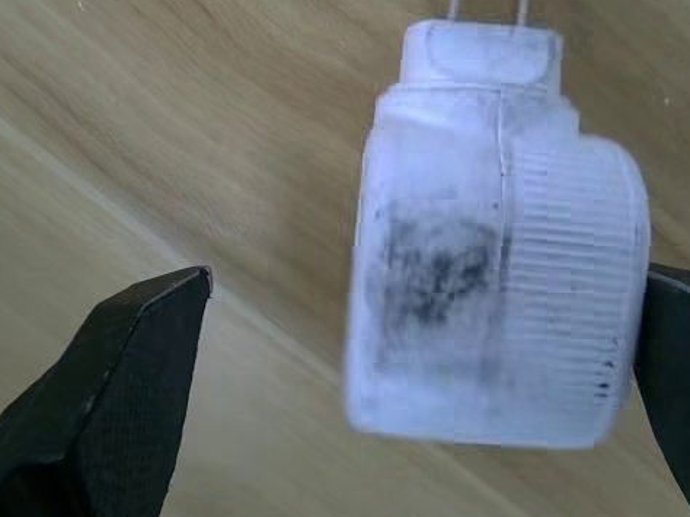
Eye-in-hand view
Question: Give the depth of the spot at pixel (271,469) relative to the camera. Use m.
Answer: 0.154

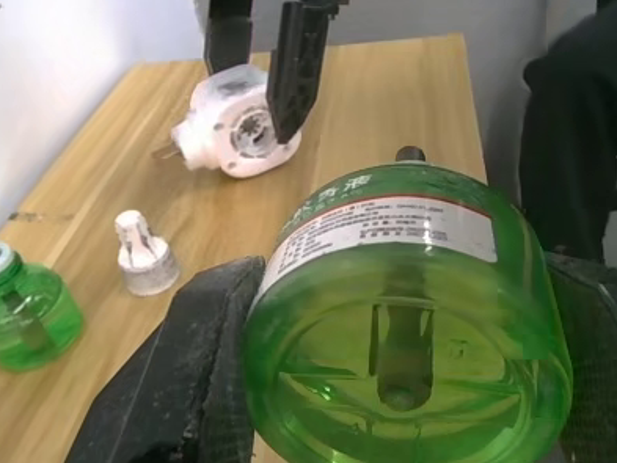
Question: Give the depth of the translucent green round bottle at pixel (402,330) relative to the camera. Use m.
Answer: 0.077

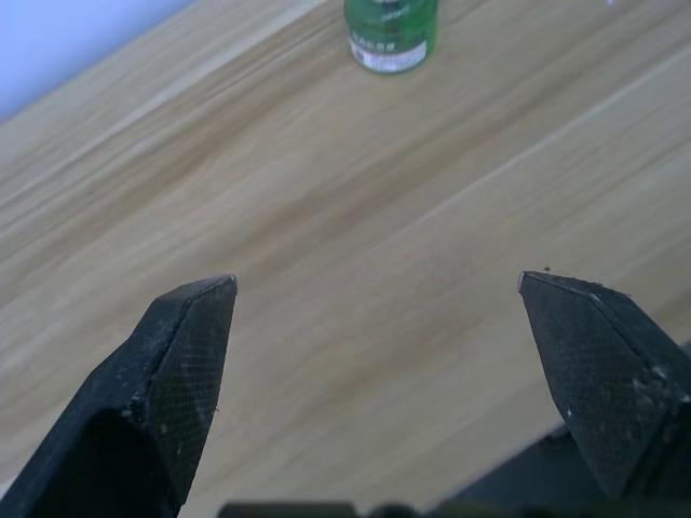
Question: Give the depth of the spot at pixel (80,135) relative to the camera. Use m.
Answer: 0.263

